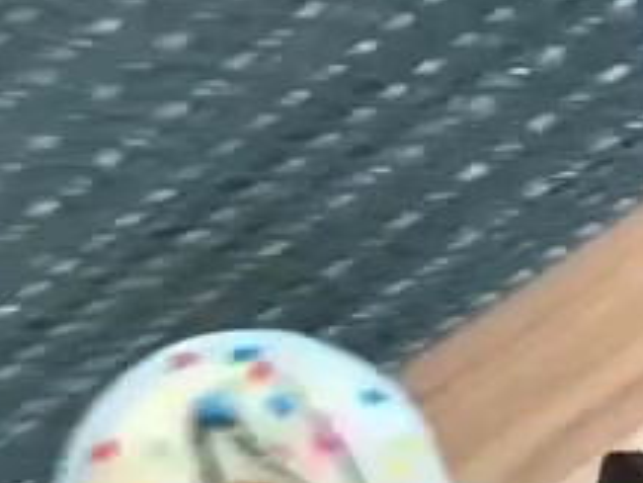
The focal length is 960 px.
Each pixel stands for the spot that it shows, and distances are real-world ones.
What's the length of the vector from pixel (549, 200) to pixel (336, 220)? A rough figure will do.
approximately 3 cm

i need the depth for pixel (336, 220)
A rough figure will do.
approximately 12 cm

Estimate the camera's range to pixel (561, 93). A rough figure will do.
approximately 12 cm

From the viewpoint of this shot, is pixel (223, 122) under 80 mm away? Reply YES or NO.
NO

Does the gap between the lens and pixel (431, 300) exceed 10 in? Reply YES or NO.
NO

